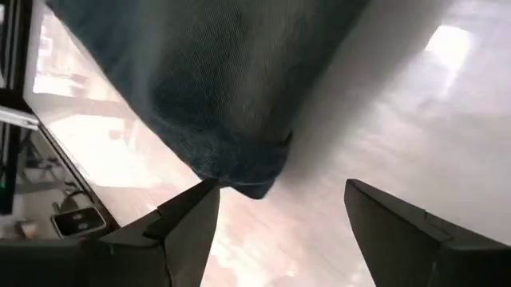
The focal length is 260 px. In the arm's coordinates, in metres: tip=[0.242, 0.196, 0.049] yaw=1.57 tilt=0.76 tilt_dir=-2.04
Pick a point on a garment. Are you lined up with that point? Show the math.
Garment: pixel (213, 64)
Spot straight below the gripper: (338, 173)
Offset right in the picture ≈ -0.041 m
Offset up in the picture ≈ 0.058 m
Picture right, in the arm's axes = (cos(yaw), sin(yaw)) = (cos(1.57), sin(1.57)) = (0.001, 1.000)
Picture up, in the arm's axes = (-sin(yaw), cos(yaw)) = (-1.000, 0.001)
Move = offset right * picture right + offset up * picture up = -0.041 * (0.001, 1.000) + 0.058 * (-1.000, 0.001) = (-0.058, -0.041) m
Target = tip + move = (0.242, 0.196) + (-0.058, -0.041) = (0.184, 0.155) m
Length of the move = sqrt((-0.058)^2 + (-0.041)^2) = 0.071 m
Lined up (within 0.02 m)? 0.071 >= 0.02, so no
